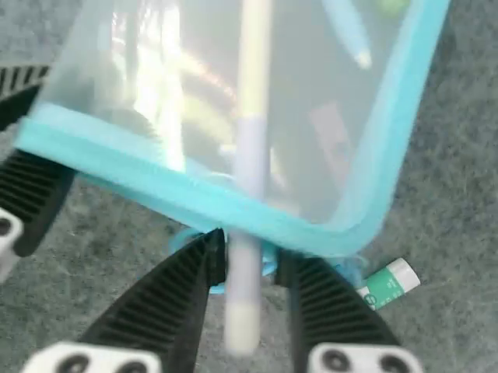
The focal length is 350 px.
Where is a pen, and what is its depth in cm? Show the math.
Location: (345, 19)
Endpoints: (337, 37), (364, 27)
Span in pixels = √((364 − 337)² + (37 − 27)²) = 29 px
Actual span ≈ 1.6 cm
Depth = focal length × actual span / span in pixels = 350 × 1.6 / 29 = 19.3 cm
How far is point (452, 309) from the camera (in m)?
0.247
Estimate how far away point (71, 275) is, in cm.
23.0
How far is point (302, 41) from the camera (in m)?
0.191
